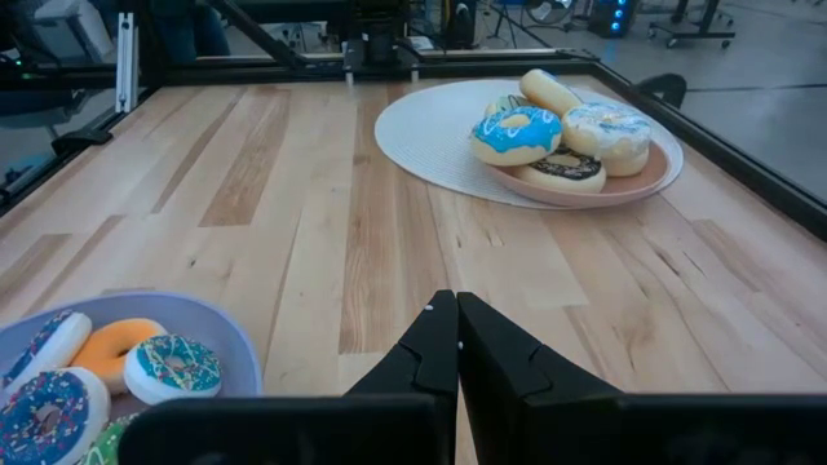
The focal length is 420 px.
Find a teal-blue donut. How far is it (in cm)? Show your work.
Position in the image: (535, 134)
Edge pixels: (474, 131), (561, 129)
Span in pixels = sqrt((561 - 474)^2 + (131 - 129)^2) = 87 px
Actual span ≈ 7.8 cm
Depth = focal length * actual span / span in pixels = 420 * 7.8 / 87 = 37.7 cm
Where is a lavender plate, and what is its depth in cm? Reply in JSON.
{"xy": [190, 318], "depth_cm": 26.3}
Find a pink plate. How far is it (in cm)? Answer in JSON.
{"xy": [624, 189], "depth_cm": 39.9}
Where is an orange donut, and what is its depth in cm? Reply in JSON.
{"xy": [101, 355], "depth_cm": 23.4}
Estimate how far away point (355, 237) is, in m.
0.359
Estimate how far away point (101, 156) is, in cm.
47.8
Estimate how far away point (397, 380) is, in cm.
6.3
